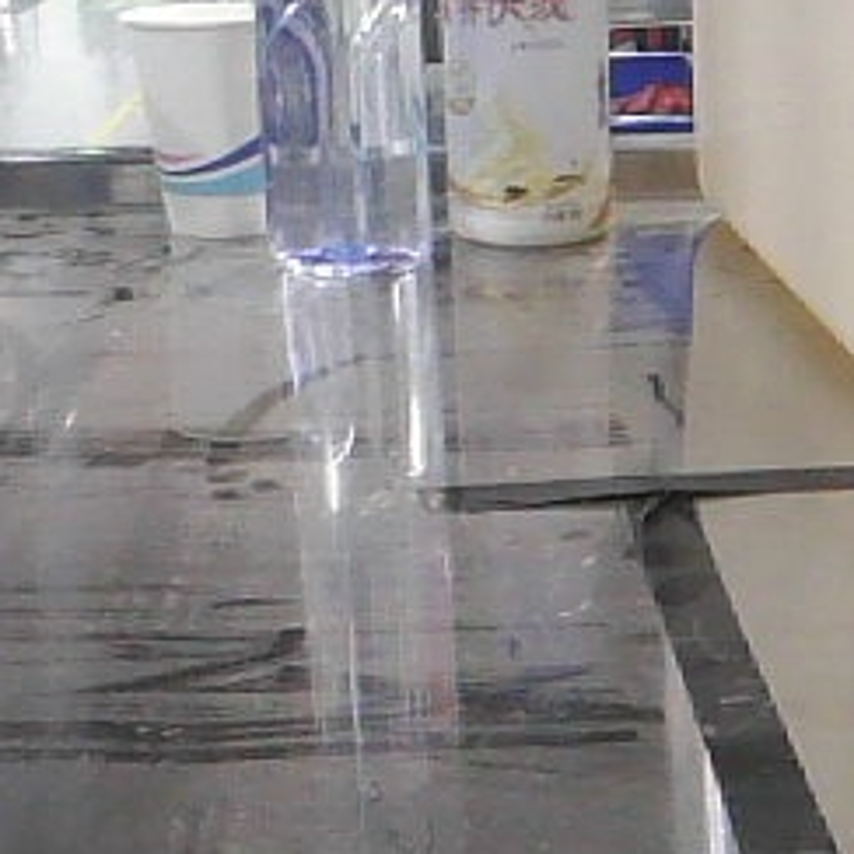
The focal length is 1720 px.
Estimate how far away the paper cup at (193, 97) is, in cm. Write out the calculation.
Actual size ≈ 9.0 cm
Opposite edges: (186, 6), (204, 239)
Size in the image = √((204 - 186)² + (239 - 6)²) = 234 px
Depth = focal length · actual size / size in the image = 1720 · 9.0 / 234 = 66.2 cm
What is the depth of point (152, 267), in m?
0.665
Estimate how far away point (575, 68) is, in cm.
66.7
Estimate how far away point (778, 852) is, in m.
0.290
